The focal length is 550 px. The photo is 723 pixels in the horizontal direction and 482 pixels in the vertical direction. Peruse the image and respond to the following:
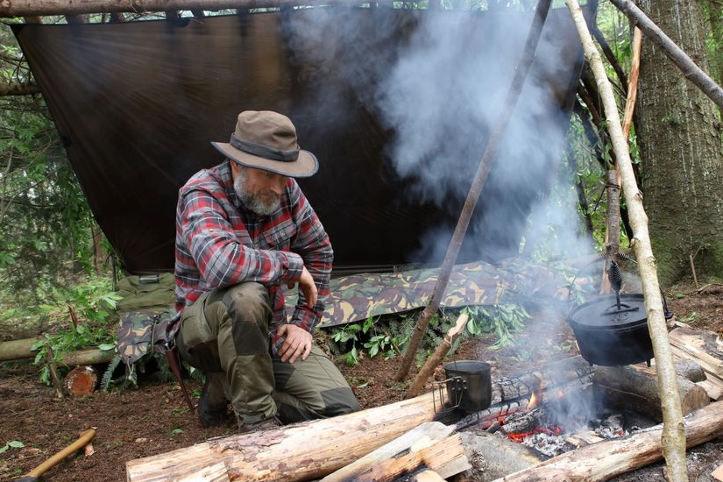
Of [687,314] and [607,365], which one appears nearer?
[607,365]

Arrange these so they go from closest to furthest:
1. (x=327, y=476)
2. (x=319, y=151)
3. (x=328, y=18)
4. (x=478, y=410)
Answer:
(x=327, y=476), (x=478, y=410), (x=328, y=18), (x=319, y=151)

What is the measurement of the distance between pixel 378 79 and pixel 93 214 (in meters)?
2.58

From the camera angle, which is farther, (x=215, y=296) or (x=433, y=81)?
(x=433, y=81)

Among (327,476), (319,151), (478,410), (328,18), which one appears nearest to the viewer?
(327,476)

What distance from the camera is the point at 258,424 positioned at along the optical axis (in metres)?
2.67

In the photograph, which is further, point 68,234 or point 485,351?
point 68,234

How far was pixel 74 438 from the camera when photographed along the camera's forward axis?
3.26 meters

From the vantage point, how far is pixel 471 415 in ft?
8.83

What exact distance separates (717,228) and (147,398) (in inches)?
176

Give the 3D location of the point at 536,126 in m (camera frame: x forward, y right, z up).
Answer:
(4.64, 1.48, 0.96)

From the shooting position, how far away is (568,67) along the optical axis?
4242mm

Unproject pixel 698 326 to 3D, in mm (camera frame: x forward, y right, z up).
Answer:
(3663, 2275, -578)

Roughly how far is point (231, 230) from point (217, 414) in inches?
43.9

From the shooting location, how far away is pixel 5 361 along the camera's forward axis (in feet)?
15.3

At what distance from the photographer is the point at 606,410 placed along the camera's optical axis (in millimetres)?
2935

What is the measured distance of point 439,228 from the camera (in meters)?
5.30

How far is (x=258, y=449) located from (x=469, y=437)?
89cm

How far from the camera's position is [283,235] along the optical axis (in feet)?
10.3

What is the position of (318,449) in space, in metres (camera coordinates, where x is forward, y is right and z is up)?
(2.40, -0.19, -0.90)

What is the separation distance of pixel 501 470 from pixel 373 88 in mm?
2951

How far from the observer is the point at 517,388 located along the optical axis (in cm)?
290

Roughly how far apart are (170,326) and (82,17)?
91.7 inches
